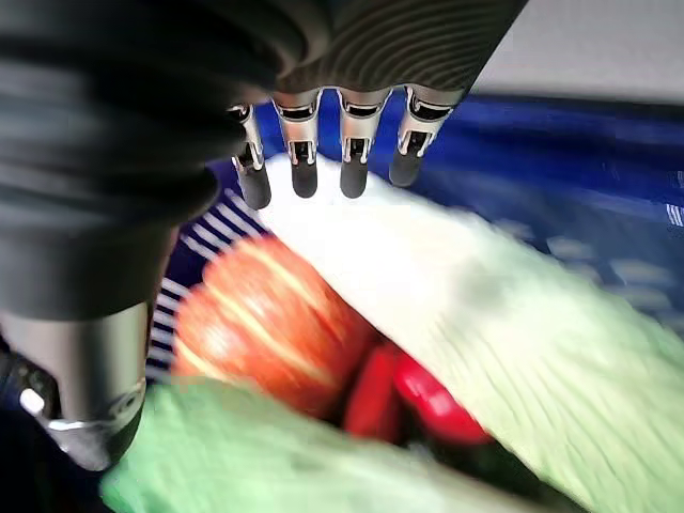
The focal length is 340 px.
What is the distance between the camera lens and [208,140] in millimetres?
55

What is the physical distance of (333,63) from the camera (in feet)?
0.246

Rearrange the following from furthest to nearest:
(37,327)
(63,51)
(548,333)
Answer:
1. (548,333)
2. (37,327)
3. (63,51)

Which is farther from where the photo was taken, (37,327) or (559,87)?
(559,87)

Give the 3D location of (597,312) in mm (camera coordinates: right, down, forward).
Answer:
(121, 18, 151)

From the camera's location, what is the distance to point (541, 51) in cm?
19.0

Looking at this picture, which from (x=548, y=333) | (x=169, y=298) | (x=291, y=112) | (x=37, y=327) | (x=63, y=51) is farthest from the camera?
(x=169, y=298)

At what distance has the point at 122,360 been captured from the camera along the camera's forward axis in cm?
7.4

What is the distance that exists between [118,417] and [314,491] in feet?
0.405

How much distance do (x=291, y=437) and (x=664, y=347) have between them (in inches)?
6.90

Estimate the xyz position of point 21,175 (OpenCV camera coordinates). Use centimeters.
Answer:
(-4.0, -1.3, 4.5)

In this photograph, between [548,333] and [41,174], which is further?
[548,333]

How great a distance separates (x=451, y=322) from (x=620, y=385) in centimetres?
7.2

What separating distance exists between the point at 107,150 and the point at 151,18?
0.056 ft

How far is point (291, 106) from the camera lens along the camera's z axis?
109mm

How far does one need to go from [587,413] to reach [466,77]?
142 mm

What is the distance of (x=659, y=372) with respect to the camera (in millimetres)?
128

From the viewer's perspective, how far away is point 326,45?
68mm

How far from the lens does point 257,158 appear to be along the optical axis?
5.37 inches

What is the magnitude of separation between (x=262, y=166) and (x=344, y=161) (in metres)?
0.038

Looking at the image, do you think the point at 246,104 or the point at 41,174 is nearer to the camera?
the point at 41,174

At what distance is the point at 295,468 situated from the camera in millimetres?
177

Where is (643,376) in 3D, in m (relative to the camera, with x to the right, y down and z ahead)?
(0.123, 0.040, 0.131)
